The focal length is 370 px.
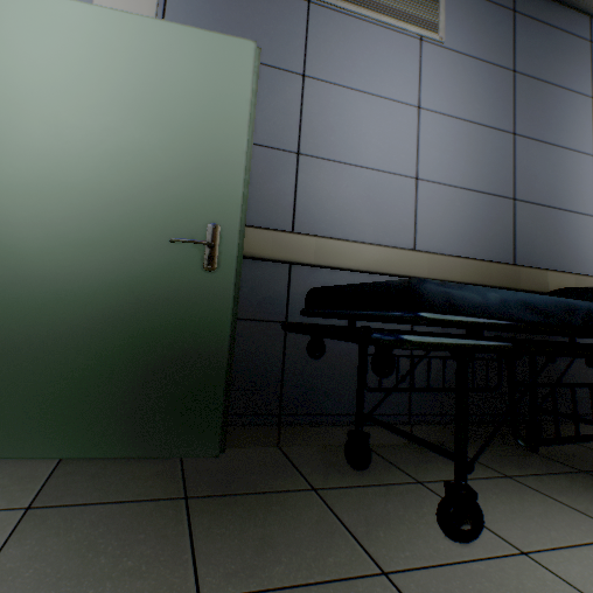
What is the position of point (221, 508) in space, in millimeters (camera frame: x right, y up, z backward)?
(-266, -731, -1341)

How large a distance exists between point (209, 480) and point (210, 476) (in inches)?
1.3

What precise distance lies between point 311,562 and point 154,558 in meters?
0.43

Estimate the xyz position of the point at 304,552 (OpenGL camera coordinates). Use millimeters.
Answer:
(18, -741, -1144)

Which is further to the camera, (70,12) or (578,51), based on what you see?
(578,51)

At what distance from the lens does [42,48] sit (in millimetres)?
1552

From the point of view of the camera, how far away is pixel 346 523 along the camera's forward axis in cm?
133

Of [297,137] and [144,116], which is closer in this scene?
[144,116]

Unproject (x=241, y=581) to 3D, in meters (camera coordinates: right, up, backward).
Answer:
(-0.14, -0.72, -1.00)

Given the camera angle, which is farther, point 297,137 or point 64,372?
point 297,137

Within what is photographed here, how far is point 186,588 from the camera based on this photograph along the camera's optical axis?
0.95 m

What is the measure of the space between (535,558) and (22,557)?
4.83ft

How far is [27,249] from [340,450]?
1780mm

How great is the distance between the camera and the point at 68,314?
5.11 ft

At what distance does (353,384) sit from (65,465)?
56.7 inches

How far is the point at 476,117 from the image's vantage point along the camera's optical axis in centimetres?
258

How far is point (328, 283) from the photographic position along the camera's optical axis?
7.09 ft

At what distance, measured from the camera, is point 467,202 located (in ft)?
8.29

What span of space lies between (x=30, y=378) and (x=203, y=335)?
71 centimetres

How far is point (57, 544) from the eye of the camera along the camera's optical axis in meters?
1.06

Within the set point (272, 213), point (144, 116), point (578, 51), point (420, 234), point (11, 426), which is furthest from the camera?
point (578, 51)

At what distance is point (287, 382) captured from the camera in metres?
2.06

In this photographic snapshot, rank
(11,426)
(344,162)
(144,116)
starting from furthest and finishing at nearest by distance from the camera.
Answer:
(344,162) > (144,116) > (11,426)
